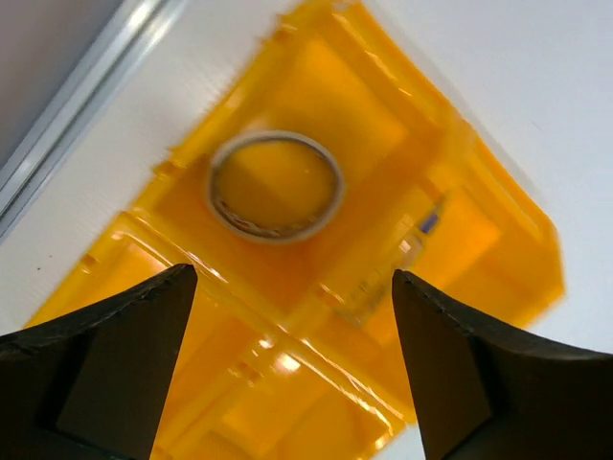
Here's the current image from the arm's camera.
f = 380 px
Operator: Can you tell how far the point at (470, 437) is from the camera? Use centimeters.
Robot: approx. 7.9 centimeters
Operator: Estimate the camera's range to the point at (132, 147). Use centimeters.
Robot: approx. 26.9 centimeters
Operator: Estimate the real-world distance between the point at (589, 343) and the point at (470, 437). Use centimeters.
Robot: approx. 37.6 centimeters
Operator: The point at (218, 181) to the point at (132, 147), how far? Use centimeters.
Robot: approx. 6.6 centimeters
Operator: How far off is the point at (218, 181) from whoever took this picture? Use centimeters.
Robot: approx. 27.7 centimeters
